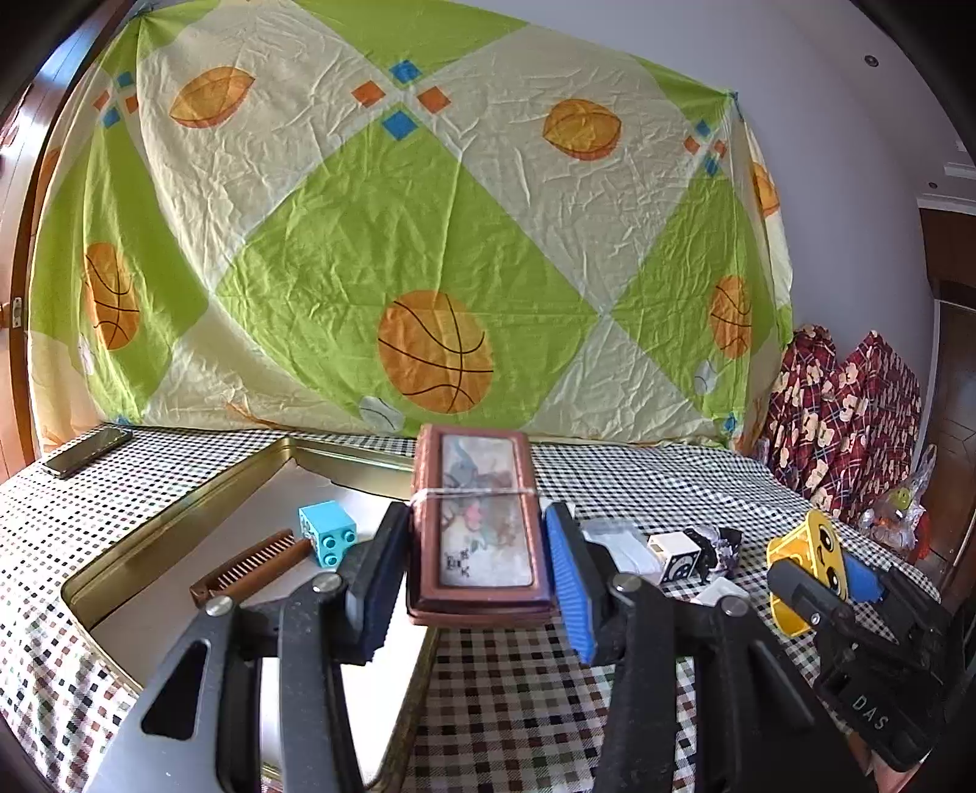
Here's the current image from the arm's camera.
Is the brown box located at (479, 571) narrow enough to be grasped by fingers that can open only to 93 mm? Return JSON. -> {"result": true}
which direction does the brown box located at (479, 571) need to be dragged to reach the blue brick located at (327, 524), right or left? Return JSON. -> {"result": "left"}
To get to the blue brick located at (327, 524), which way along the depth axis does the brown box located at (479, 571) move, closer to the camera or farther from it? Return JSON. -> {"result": "farther"}
